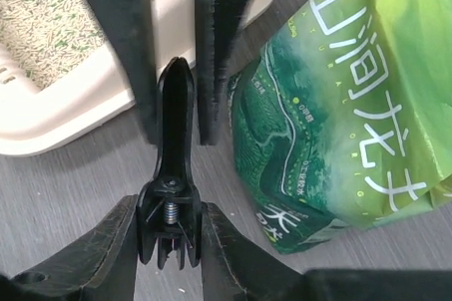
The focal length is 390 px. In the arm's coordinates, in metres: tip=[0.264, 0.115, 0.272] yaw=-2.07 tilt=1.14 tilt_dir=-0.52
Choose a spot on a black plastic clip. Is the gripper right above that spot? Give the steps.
Black plastic clip: pixel (169, 203)
Where the gripper would land: (168, 210)
Gap right in the picture: about 0.000 m
Gap up in the picture: about 0.001 m
Picture right, in the arm's axes = (cos(yaw), sin(yaw)) = (cos(-2.07), sin(-2.07)) = (-0.479, -0.878)
Picture up, in the arm's axes = (-sin(yaw), cos(yaw)) = (0.878, -0.479)
Move = gap right * picture right + gap up * picture up = 0.000 * (-0.479, -0.878) + 0.001 * (0.878, -0.479) = (0.001, 0.000) m
Target = tip + move = (0.264, 0.115) + (0.001, 0.000) = (0.265, 0.115) m
Length of the move = sqrt(0.001^2 + 0.000^2) = 0.001 m
Lined up (within 0.02 m)? 0.001 < 0.02, so yes
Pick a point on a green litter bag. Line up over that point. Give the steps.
Green litter bag: pixel (352, 134)
Where the gripper would land: (168, 210)
Gap right in the picture: about 0.130 m
Gap up in the picture: about 0.069 m
Picture right, in the arm's axes = (cos(yaw), sin(yaw)) = (cos(-2.07), sin(-2.07)) = (-0.479, -0.878)
Picture up, in the arm's axes = (-sin(yaw), cos(yaw)) = (0.878, -0.479)
Move = gap right * picture right + gap up * picture up = 0.130 * (-0.479, -0.878) + 0.069 * (0.878, -0.479) = (-0.002, -0.147) m
Target = tip + move = (0.264, 0.115) + (-0.002, -0.147) = (0.262, -0.032) m
Length of the move = sqrt((-0.002)^2 + (-0.147)^2) = 0.147 m
Lined up already (within 0.02 m)? 0.147 >= 0.02, so no
